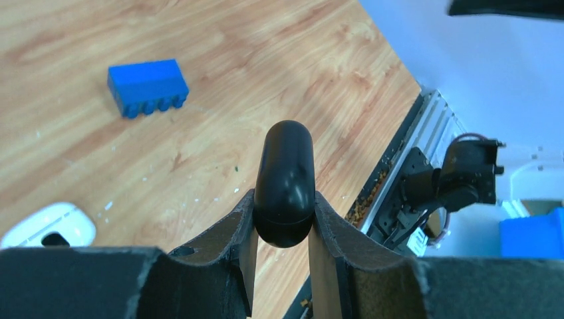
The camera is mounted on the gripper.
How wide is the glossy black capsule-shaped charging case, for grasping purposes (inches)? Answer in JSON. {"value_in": 1.0}
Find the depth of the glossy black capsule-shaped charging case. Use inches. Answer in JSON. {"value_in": 4.5}
